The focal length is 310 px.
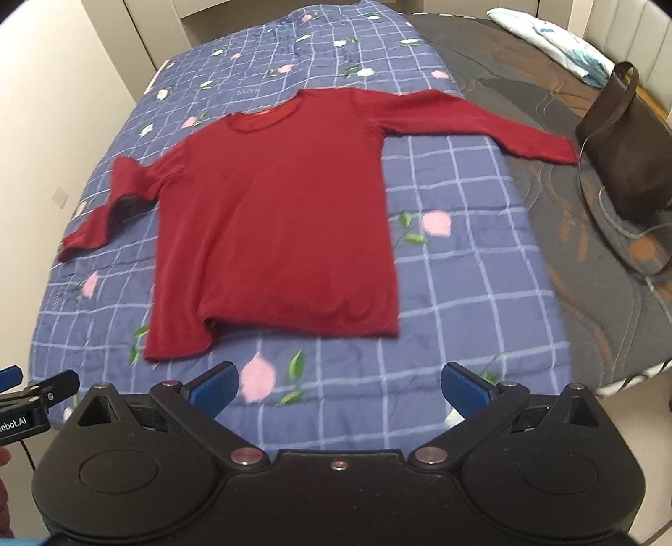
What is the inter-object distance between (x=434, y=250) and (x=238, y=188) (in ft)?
1.016

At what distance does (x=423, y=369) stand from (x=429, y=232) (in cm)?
17.8

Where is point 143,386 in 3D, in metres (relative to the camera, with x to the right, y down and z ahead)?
(-0.265, 0.130, 0.349)

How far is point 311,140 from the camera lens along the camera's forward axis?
0.481 metres

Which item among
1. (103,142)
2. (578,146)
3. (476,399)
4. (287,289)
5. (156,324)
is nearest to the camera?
(476,399)

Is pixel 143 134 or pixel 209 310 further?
pixel 143 134

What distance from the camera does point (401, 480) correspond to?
50mm

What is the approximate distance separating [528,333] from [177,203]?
1.807 feet

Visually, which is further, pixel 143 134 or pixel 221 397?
pixel 143 134

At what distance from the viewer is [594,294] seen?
0.350m

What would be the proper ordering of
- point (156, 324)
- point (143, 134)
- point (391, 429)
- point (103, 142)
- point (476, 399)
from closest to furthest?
point (476, 399), point (391, 429), point (156, 324), point (143, 134), point (103, 142)

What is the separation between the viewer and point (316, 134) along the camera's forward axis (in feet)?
1.595

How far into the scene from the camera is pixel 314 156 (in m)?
0.461

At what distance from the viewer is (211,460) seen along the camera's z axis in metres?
0.053

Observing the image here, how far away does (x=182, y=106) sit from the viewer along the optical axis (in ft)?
2.206

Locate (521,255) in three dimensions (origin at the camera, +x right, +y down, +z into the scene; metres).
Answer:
(0.233, -0.044, 0.355)

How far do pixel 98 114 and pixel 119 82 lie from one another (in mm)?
324

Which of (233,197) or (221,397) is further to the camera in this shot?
(233,197)

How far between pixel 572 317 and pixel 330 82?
2.128 feet

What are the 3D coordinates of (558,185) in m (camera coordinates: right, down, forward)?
(0.393, -0.189, 0.444)

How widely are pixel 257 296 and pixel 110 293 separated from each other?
312 mm

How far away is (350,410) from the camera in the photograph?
0.306 metres

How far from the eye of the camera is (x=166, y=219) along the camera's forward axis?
458 mm
